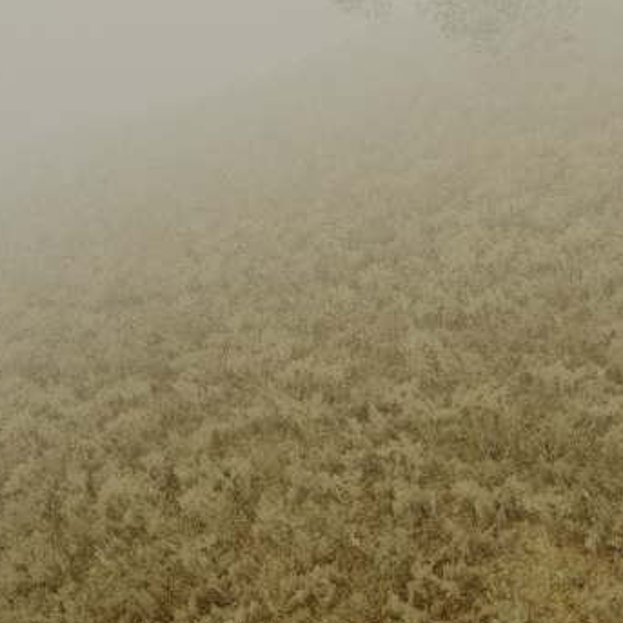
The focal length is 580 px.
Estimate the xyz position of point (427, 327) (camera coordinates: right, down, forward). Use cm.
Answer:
(164, 25, 850)

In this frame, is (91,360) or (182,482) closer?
(182,482)

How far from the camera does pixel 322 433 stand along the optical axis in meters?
7.32

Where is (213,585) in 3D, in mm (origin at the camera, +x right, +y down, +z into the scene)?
(-946, 2629, 5366)

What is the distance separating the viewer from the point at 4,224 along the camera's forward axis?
824 inches

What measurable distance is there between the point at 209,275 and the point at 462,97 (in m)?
9.46

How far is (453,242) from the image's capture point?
998 centimetres

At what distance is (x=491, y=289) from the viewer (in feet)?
27.3

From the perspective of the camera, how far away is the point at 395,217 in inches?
455

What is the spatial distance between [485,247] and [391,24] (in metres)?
31.5

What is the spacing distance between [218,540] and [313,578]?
4.51 ft

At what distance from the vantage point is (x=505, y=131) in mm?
13627

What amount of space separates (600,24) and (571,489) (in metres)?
17.5

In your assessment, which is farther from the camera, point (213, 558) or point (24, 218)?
point (24, 218)

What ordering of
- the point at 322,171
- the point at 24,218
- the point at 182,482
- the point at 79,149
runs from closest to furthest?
the point at 182,482 < the point at 322,171 < the point at 24,218 < the point at 79,149

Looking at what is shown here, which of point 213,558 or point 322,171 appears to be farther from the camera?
point 322,171

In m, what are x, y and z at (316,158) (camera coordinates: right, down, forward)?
(0.09, -4.06, 15.93)

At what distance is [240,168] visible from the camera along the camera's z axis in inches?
734

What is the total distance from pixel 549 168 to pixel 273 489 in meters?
8.14

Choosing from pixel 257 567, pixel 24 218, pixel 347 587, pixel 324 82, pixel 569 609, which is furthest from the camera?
pixel 324 82

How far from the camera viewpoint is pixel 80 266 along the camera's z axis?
1507cm

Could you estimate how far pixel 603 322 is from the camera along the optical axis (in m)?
7.32
